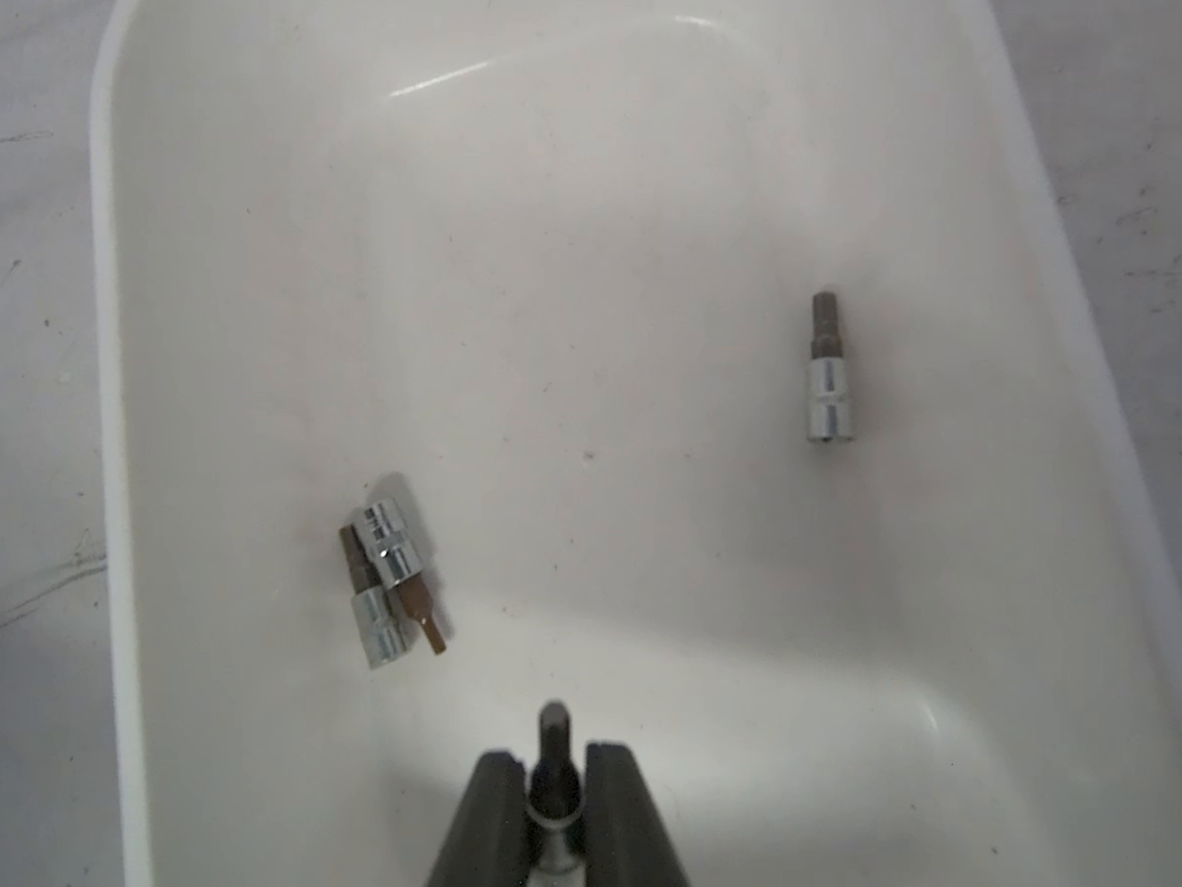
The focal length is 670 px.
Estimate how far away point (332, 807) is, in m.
0.156
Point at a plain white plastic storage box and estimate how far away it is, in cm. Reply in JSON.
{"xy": [531, 92], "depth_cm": 18.7}
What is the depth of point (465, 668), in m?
0.168
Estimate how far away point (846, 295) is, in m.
0.162
